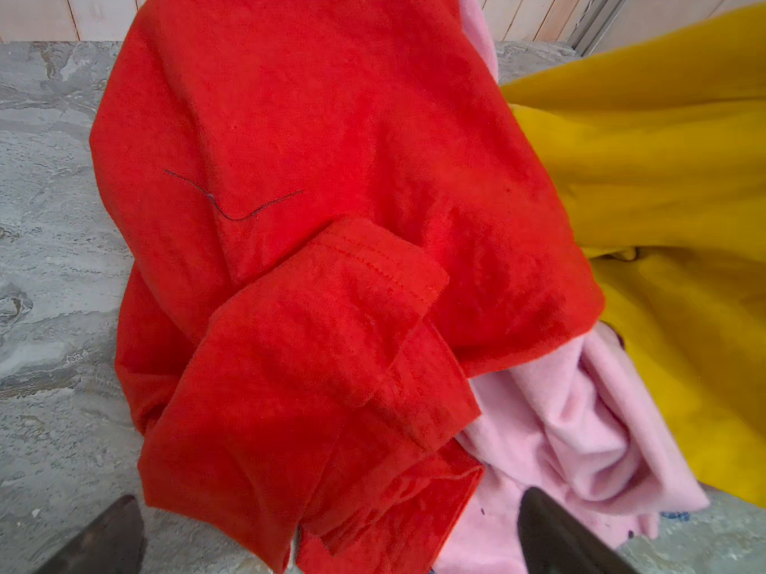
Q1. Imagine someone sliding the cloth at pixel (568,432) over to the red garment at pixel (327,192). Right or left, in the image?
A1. Left

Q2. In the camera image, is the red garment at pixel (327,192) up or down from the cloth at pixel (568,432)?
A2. Up

